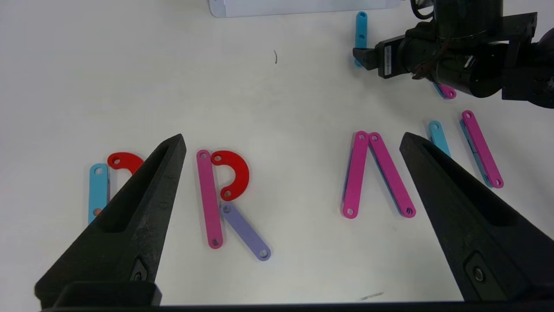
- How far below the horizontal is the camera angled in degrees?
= 67
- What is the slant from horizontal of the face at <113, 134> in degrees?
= 0
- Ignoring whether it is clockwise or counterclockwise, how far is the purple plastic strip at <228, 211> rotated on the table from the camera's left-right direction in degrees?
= 48
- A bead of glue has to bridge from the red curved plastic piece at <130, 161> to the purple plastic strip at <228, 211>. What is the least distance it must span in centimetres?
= 12
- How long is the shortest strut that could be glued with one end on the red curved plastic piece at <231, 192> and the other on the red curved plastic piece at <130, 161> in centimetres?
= 9
